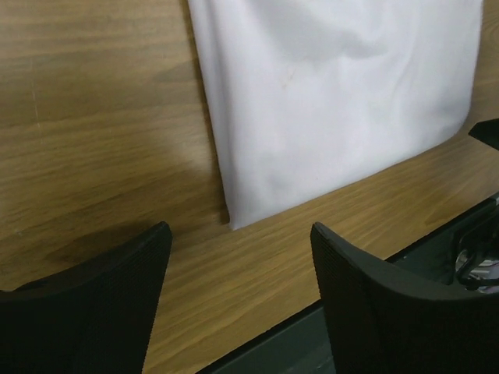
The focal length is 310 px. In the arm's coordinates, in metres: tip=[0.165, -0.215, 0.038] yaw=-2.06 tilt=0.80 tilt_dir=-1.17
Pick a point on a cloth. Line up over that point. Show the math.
Cloth: pixel (328, 91)
Spot straight below the gripper: (213, 212)
Error right in the picture: about 0.073 m
Error up in the picture: about 0.066 m
Picture right, in the arm's axes = (cos(yaw), sin(yaw)) = (cos(-2.06), sin(-2.06)) = (-0.470, -0.883)
Picture up, in the arm's axes = (-sin(yaw), cos(yaw)) = (0.883, -0.470)
Move = error right * picture right + error up * picture up = 0.073 * (-0.470, -0.883) + 0.066 * (0.883, -0.470) = (0.024, -0.095) m
Goal = tip + move = (0.165, -0.215) + (0.024, -0.095) = (0.189, -0.310) m
Length of the move = sqrt(0.024^2 + (-0.095)^2) = 0.098 m
Already lined up (within 0.02 m)? 0.098 >= 0.02, so no
